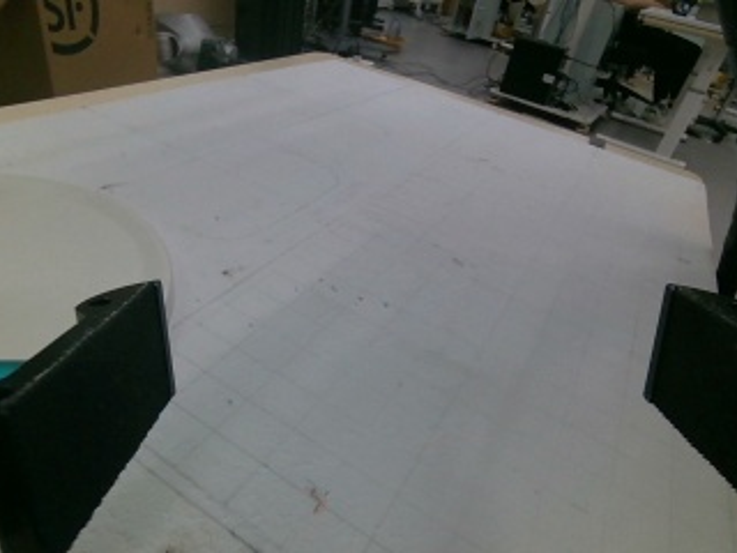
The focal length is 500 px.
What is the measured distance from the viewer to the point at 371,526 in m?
0.174

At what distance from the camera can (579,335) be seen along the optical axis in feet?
0.978

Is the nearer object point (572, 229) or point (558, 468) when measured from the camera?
point (558, 468)

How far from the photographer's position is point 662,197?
55.9cm

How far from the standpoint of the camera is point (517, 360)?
267mm

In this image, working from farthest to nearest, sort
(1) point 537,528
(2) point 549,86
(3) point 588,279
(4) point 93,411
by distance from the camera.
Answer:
(2) point 549,86 > (3) point 588,279 > (1) point 537,528 > (4) point 93,411

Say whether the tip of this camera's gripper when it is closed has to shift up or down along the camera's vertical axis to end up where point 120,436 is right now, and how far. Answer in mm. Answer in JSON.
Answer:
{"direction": "down", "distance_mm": 17}

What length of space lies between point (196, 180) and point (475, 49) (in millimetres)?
4353

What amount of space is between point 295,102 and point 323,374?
426 mm

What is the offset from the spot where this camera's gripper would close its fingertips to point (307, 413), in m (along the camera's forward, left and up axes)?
(0.096, 0.033, -0.050)

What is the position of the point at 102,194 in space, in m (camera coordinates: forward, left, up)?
(0.302, 0.163, 0.050)

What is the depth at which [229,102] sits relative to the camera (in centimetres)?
52.4

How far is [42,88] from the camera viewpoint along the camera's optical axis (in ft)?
4.979

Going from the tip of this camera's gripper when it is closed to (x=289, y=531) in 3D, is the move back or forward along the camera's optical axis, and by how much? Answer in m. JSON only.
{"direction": "forward", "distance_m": 0.052}

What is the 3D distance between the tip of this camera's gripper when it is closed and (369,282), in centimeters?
18.6

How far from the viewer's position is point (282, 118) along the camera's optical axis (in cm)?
51.7

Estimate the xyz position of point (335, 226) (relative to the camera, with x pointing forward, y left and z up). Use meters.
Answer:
(0.351, 0.023, 0.035)

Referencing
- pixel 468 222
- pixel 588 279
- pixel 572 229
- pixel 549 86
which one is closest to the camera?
pixel 588 279

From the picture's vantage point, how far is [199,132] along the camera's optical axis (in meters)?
0.441

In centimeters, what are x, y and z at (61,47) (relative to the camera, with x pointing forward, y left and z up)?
(146.7, 91.9, 68.6)

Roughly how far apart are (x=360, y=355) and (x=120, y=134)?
11.72 inches

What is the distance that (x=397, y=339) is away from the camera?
0.261 m

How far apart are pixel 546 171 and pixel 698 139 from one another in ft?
12.249

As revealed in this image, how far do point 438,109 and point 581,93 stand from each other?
2967 mm

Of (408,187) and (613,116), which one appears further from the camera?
(613,116)

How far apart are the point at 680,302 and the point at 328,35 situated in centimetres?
377.9

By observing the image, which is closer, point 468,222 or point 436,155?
point 468,222
